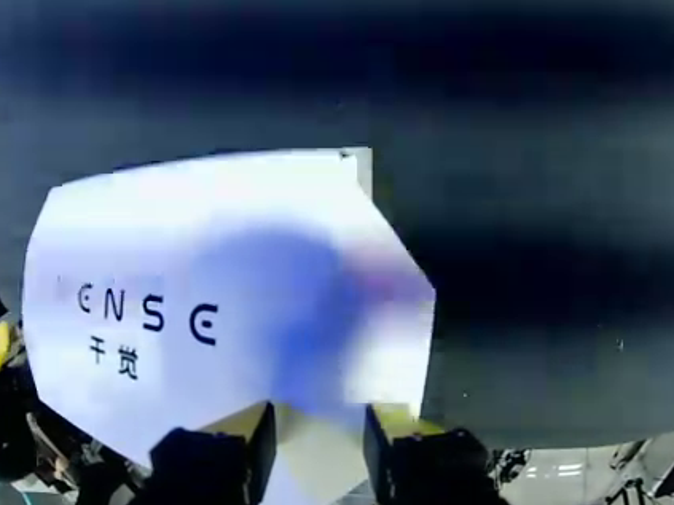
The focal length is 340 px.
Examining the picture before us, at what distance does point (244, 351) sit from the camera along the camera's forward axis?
0.357ft

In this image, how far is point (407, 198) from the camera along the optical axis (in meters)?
0.15

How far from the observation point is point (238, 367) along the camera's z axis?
0.358 feet

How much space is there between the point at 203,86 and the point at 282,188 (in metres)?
0.09

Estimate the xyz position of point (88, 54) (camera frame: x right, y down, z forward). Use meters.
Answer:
(-0.173, -0.148, 0.158)

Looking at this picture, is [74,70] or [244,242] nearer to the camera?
[244,242]

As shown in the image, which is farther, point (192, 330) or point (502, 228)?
point (502, 228)

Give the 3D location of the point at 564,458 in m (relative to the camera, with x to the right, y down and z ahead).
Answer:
(1.120, 0.944, 1.091)

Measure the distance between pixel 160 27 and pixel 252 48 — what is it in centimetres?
6.9

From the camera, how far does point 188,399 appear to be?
113 mm

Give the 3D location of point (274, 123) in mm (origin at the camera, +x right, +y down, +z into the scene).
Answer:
(-29, -62, 150)

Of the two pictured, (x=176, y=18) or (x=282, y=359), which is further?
(x=176, y=18)

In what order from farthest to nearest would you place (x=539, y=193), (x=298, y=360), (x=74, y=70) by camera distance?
(x=74, y=70) → (x=539, y=193) → (x=298, y=360)

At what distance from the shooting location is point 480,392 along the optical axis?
174 millimetres

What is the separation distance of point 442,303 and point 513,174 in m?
0.07

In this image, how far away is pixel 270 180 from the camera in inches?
4.51

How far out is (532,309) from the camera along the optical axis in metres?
0.15

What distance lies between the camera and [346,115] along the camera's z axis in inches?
5.54

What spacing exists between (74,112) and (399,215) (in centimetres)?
24.5

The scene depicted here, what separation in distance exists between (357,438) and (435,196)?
10.4 cm

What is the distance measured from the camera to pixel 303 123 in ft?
0.48

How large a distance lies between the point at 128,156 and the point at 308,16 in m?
0.14

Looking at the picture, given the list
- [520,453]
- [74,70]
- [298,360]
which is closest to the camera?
[298,360]
